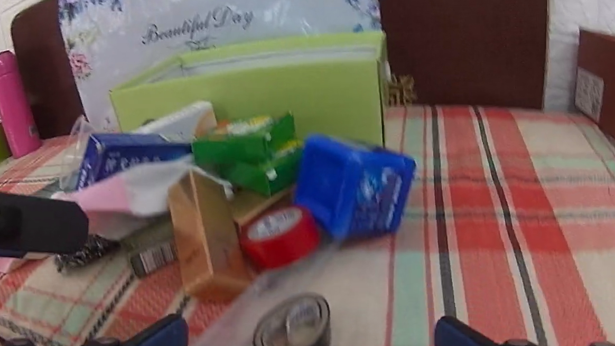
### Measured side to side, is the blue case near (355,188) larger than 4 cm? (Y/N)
Y

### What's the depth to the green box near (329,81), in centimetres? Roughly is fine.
About 31 cm.

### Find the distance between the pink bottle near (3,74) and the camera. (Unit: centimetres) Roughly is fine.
Close to 49 cm.

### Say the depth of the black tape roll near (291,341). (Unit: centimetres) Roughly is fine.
The black tape roll near (291,341) sits about 18 cm away.

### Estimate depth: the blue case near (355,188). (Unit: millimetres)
Depth: 228 mm.

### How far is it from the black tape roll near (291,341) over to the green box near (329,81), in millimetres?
I'd say 219 mm.

